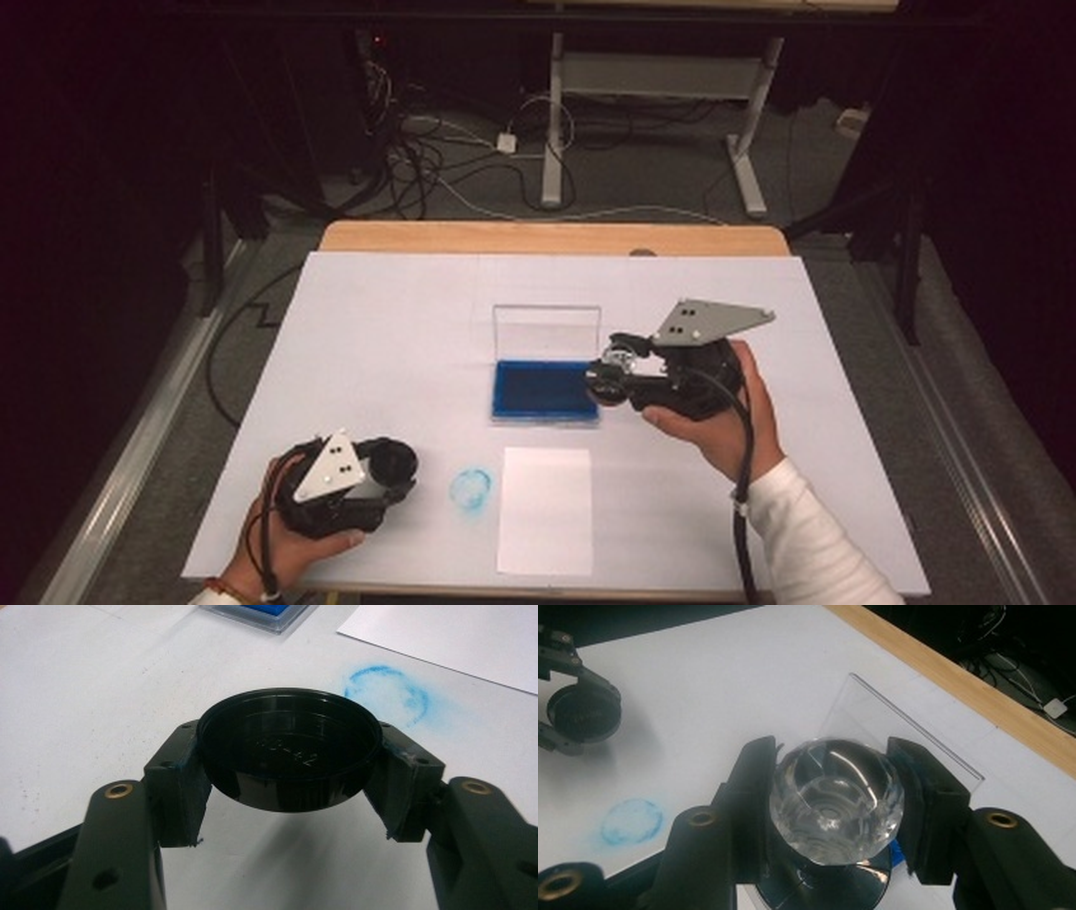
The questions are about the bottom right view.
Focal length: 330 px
Q: What's the distance from my viewpoint to point (968, 636)?
A: About 1.759 m.
Q: What's the distance from my viewpoint to point (1007, 770)?
A: About 0.349 m.
Q: What's the distance from my viewpoint to point (704, 862)?
A: About 0.059 m.
Q: What's the distance from my viewpoint to point (990, 732)?
A: About 0.387 m.
Q: What's the distance from my viewpoint to point (1055, 654)?
A: About 1.623 m.
Q: What's the distance from my viewpoint to point (914, 864)?
A: About 0.084 m.
Q: Is point (573, 729) less than 0.5 m from the camera? Answer yes or no.
A: Yes.
Q: How much is the distance from point (990, 732) to point (704, 862)?
A: About 0.404 m.
